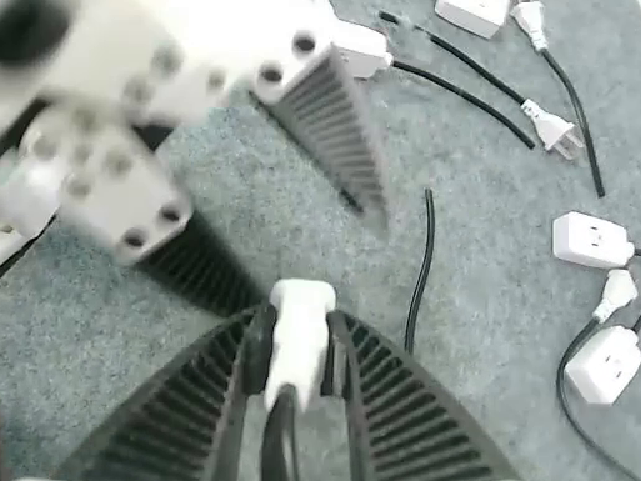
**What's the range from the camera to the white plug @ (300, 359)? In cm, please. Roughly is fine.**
11

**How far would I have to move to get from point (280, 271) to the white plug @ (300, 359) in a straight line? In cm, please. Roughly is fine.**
22

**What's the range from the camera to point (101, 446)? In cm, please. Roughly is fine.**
8

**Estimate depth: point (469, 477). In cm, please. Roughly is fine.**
8

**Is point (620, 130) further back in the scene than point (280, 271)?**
yes

